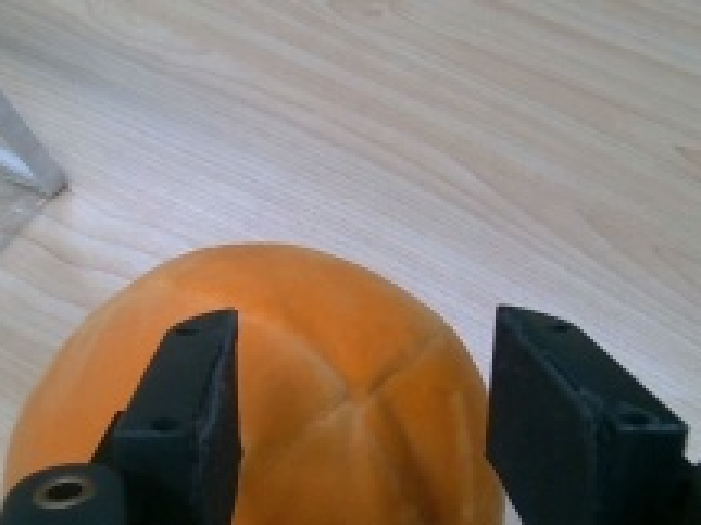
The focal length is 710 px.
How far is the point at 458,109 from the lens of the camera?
1.089 ft

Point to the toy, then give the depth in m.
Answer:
(334, 461), 0.107 m

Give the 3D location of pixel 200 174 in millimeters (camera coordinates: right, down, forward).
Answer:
(-65, -38, 308)

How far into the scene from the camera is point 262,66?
0.340 meters

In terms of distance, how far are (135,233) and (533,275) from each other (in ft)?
0.536

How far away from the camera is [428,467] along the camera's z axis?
0.115 m

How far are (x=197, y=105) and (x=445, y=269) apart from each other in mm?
136

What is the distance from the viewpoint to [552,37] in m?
0.357

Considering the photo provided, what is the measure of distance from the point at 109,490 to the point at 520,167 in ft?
0.908

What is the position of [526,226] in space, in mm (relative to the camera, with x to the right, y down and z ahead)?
(73, -14, 302)

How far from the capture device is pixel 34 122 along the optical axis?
1.044 ft

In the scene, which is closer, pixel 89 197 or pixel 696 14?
pixel 89 197

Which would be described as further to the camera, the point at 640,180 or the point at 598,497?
the point at 640,180

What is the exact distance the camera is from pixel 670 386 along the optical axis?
26.8 centimetres

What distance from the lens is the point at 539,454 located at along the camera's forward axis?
0.086m

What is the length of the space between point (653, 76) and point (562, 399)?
30.7 cm

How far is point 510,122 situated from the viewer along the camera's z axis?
1.079 ft

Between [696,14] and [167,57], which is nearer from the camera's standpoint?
[167,57]
